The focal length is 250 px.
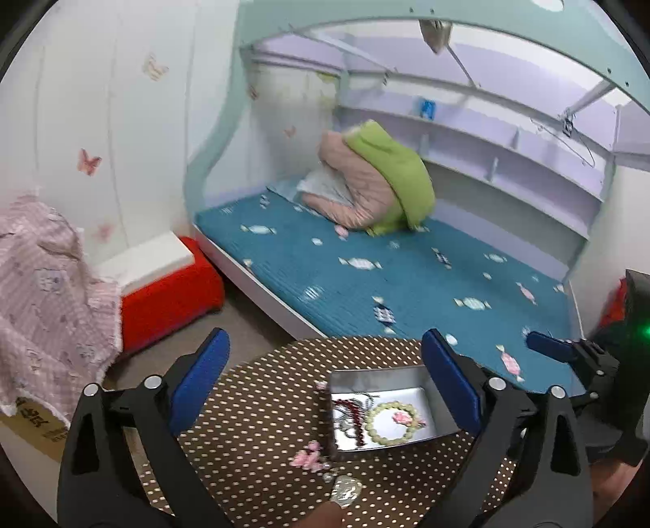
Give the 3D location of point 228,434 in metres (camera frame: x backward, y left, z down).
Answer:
(-0.223, 0.113, 0.202)

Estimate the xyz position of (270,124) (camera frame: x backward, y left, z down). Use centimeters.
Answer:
(-132.2, 33.0, -83.3)

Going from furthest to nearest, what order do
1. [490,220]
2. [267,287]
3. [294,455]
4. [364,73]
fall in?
[364,73] > [490,220] > [267,287] > [294,455]

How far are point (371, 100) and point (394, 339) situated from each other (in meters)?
1.677

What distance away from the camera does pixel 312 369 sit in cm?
31.8

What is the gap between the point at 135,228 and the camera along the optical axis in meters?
0.984

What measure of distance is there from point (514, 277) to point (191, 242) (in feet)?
5.774

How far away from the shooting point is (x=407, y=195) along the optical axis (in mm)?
1159

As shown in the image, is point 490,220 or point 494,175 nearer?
point 494,175

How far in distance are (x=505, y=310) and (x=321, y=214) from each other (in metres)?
1.056

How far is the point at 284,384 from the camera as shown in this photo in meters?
0.295

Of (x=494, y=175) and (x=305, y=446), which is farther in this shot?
(x=494, y=175)

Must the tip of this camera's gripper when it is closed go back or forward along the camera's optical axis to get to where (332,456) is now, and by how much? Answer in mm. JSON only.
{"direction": "forward", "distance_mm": 70}

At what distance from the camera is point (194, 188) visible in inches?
45.33

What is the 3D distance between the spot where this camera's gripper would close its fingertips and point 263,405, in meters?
0.210

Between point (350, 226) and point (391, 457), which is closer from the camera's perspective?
point (391, 457)

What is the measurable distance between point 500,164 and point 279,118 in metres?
1.351

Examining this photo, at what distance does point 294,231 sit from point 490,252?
3.760 feet

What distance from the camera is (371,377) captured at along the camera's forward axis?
26.1 cm

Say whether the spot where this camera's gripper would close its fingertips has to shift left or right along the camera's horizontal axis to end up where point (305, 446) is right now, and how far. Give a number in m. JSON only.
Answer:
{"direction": "left", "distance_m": 0.022}

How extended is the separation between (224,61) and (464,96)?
1.368 m

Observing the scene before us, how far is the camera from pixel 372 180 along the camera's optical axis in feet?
3.734

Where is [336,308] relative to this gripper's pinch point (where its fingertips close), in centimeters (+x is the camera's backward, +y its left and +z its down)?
(-67.9, -3.9, 11.9)

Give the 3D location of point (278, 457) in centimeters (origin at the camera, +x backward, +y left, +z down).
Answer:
(-21.1, 5.2, 21.9)

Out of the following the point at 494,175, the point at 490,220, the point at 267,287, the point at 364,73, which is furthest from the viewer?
the point at 364,73

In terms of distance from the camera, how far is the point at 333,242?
115.1cm

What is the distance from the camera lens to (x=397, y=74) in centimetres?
127.0
